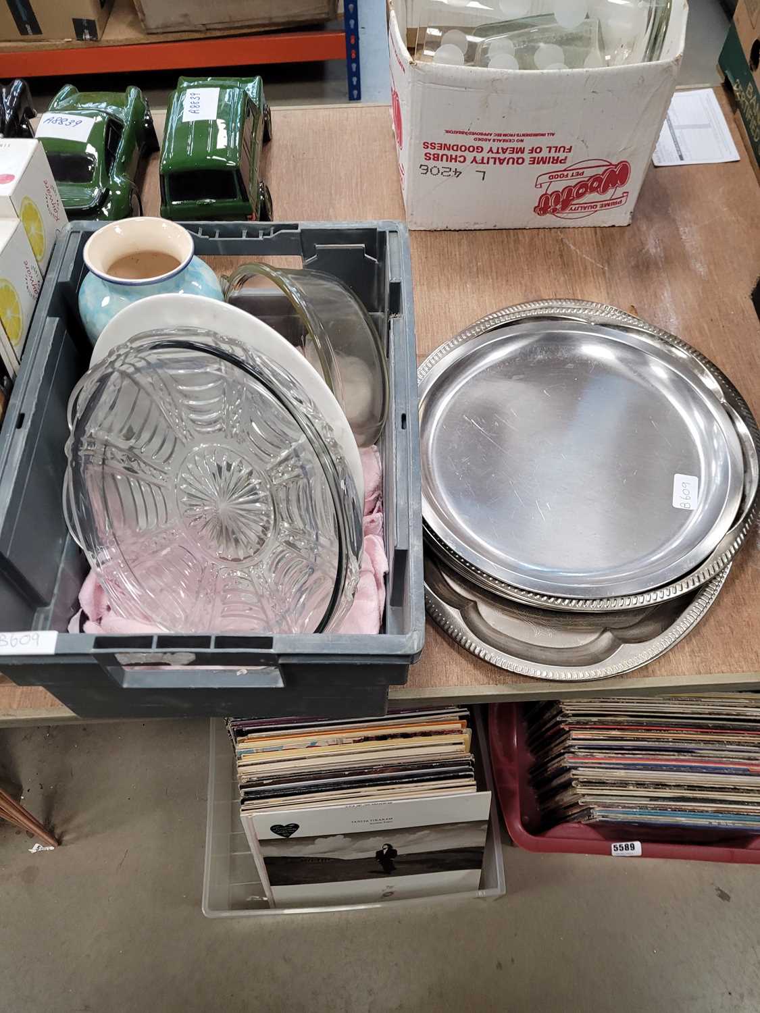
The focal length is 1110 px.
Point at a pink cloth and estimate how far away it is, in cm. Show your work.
Location: (358, 611)
Edge pixels: (69, 629), (382, 547)
Span in the image = √((382 − 69)² + (629 − 547)²) = 324 px
Actual span ≈ 30.8 cm
Distance from the camera = focal length × actual span / span in the image = 1110 × 30.8 / 324 = 105.5 cm
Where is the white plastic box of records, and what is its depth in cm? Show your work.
Location: (350, 814)
Edge pixels: (207, 826), (492, 800)
Span in the image = √((492 − 207)² + (826 − 800)²) = 286 px
Actual span ≈ 34.8 cm
Distance from the camera = focal length × actual span / span in the image = 1110 × 34.8 / 286 = 135.1 cm
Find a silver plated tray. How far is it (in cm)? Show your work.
Location: (559, 629)
Edge pixels: (431, 617), (683, 635)
Span in the image = √((683 − 431)² + (635 − 617)²) = 253 px
Actual span ≈ 25.4 cm
Distance from the camera = focal length × actual span / span in the image = 1110 × 25.4 / 253 = 111.4 cm
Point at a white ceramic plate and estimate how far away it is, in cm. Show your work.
Location: (240, 332)
Edge pixels: (137, 302), (358, 448)
Span in the image = √((358 − 137)² + (448 − 302)²) = 265 px
Actual span ≈ 23.5 cm
Distance from the camera = focal length × actual span / span in the image = 1110 × 23.5 / 265 = 98.4 cm
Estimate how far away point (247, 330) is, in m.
0.974
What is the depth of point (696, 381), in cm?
124.0
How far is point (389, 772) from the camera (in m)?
1.300
